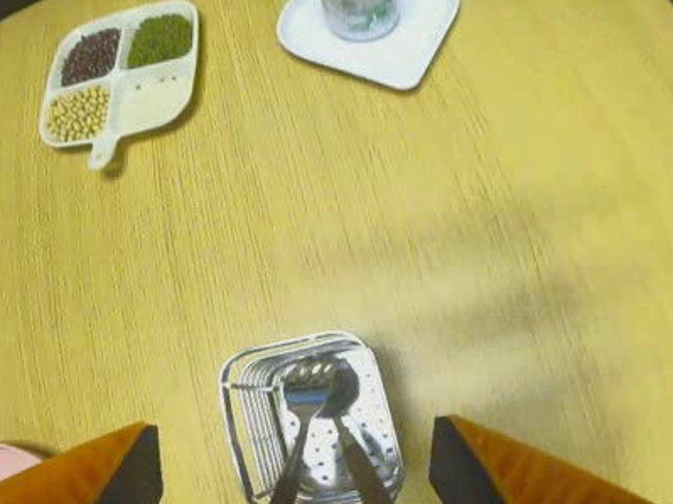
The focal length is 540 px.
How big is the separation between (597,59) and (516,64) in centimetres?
7.3

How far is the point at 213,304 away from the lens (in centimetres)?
35.9

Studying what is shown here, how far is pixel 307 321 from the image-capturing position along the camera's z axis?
34.3 centimetres

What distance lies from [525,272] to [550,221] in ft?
0.15

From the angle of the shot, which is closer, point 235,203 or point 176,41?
point 235,203

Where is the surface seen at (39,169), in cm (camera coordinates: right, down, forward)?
(-26.4, -8.0, 42.7)

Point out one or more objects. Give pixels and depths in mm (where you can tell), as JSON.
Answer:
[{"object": "table", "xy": [557, 235], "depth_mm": 337}, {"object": "wire holder", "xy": [312, 422]}]

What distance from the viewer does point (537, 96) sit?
0.38 m

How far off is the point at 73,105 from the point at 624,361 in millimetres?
488

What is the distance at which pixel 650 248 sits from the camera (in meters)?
0.32

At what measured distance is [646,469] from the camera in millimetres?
268

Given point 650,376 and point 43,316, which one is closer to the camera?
point 650,376

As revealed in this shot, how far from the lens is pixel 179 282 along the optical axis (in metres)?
0.37

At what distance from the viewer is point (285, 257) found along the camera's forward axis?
14.33 inches

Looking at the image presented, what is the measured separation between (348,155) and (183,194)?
0.13 m

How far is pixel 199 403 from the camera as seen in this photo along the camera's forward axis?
1.096 feet

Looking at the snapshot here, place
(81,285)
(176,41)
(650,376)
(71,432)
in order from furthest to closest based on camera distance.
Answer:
(176,41), (81,285), (71,432), (650,376)

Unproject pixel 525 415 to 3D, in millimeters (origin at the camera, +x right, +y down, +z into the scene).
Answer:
(113, 114, 298)
